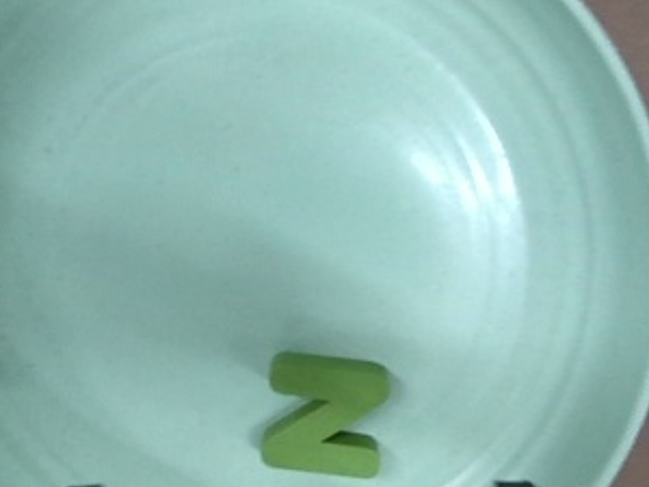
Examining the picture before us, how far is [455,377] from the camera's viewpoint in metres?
0.22

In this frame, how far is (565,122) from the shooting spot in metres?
0.20

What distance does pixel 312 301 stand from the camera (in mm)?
222

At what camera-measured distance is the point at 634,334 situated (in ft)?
0.66

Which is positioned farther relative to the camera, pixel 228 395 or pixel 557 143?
pixel 228 395

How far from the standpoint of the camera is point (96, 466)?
22.9cm

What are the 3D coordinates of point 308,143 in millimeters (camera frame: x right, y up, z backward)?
(-4, 26, -216)

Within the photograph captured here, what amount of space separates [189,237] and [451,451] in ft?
0.29

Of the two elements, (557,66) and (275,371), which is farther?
(275,371)

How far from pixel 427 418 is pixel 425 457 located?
0.01 m

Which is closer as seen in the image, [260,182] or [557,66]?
[557,66]

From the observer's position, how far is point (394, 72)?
21.1cm

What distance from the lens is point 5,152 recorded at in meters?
0.22

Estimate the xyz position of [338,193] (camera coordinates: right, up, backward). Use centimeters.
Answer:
(0.4, 1.3, -21.8)

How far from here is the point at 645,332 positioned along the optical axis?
19.9cm

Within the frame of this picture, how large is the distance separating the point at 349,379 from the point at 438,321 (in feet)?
0.09

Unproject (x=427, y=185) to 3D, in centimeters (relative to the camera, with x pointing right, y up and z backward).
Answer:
(2.7, 1.5, -21.6)

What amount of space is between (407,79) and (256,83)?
0.04m

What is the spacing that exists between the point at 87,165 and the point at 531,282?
0.12 metres

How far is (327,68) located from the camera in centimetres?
21.2

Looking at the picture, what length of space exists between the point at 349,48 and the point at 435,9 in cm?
2.4
